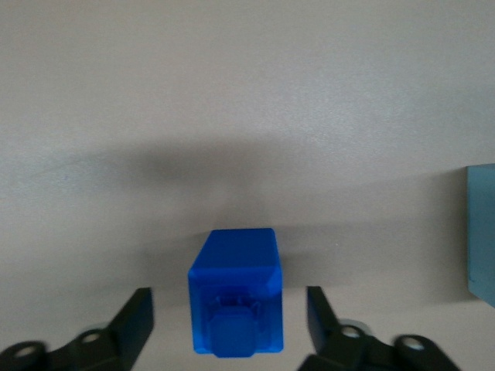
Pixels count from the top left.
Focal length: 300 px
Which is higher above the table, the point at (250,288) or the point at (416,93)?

point at (250,288)

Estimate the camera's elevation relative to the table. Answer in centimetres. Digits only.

20.7

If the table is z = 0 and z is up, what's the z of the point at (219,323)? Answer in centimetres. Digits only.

8.4

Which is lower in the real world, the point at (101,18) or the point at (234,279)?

point at (101,18)

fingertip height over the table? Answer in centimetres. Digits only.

5.8

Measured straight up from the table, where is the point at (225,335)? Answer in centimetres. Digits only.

8.4

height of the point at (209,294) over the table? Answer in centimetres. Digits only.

7.2

